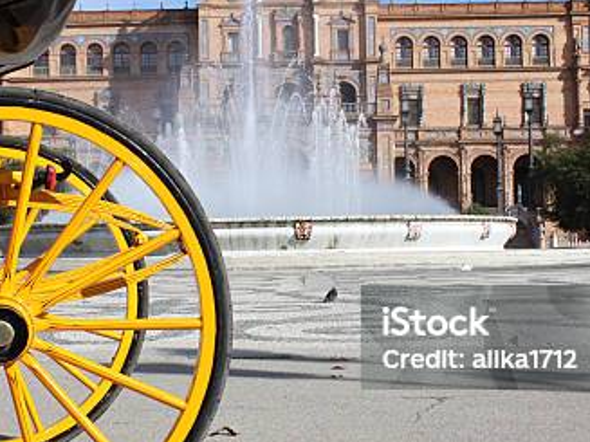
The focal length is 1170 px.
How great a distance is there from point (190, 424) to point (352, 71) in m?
70.2

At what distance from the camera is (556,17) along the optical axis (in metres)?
78.2

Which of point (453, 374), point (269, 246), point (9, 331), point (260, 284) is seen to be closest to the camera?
point (9, 331)

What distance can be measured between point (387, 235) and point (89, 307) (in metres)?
15.1

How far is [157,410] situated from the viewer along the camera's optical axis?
5.46 meters

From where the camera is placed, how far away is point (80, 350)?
7.95 m

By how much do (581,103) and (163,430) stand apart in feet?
247

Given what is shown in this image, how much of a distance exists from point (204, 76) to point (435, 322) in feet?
211

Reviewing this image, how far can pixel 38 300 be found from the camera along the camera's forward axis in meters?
2.80

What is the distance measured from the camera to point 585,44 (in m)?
77.4

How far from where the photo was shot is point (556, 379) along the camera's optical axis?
21.0ft

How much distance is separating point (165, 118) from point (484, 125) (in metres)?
21.2

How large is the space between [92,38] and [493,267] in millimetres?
57189

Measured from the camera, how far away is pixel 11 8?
122 inches

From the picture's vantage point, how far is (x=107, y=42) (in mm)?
76508

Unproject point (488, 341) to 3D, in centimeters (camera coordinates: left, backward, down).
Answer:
(-130, -792, 81)

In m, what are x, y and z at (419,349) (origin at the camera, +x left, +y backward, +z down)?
(-0.79, -7.45, 0.81)

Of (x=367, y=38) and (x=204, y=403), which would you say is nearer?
(x=204, y=403)

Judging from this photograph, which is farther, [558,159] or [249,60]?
[249,60]

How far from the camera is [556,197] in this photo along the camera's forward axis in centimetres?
5370

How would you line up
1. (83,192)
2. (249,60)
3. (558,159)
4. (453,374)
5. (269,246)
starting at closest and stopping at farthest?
(83,192), (453,374), (269,246), (558,159), (249,60)

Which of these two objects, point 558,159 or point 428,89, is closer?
point 558,159

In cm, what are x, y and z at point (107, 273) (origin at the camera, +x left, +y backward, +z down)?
(47, -295, 13)
